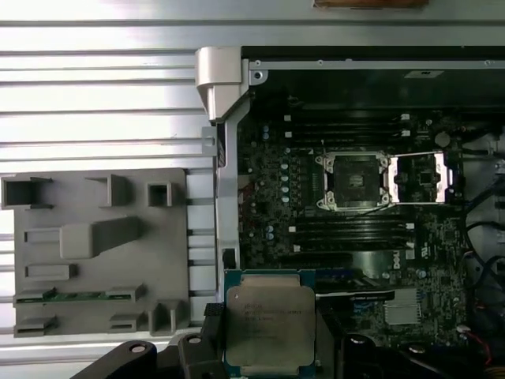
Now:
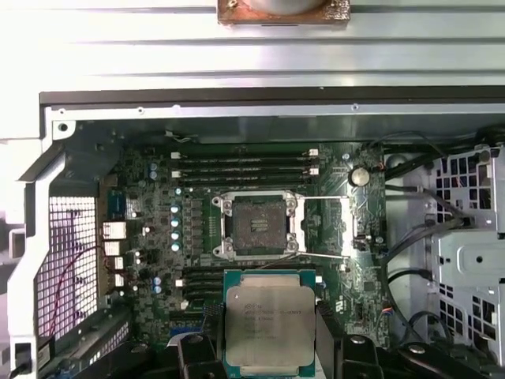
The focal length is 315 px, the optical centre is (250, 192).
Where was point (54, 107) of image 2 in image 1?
[251, 59]
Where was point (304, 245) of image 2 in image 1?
[397, 196]
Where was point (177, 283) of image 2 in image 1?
[290, 229]
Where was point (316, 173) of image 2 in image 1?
[408, 134]
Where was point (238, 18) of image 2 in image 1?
[333, 1]
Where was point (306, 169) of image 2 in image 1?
[397, 132]
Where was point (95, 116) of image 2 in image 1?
[283, 66]
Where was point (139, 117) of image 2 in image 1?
[318, 68]
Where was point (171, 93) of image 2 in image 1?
[345, 49]
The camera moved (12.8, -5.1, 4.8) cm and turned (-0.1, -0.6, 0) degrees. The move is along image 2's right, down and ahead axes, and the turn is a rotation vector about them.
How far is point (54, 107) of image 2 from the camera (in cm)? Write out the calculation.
Same point in image 1: (251, 59)
Lens distortion: small
Without the rotation = (251, 59) rotated by (0.1, 0.6, 0) degrees = (254, 58)
Shift in x = 254 - 54 = 200 px
Pixels from centre = 254 - 250 = 4 px
Depth = (focal length * move right - pixels from centre * move ahead) / shift = (315 * 12.8 - 4 * 4.8) / 200 = (4032 - 19.2) / 200 = 4012.8 / 200 = 20.1 cm
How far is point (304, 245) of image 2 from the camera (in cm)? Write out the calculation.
Same point in image 1: (397, 196)
Lens distortion: small
Without the rotation = (397, 196) rotated by (0.1, 0.6, 0) degrees = (401, 195)
Shift in x = 401 - 304 = 97 px
Pixels from centre = 401 - 250 = 151 px
Depth = (focal length * move right - pixels from centre * move ahead) / shift = (315 * 12.8 - 151 * 4.8) / 97 = (4032 - 724.8) / 97 = 3307.2 / 97 = 34.1 cm
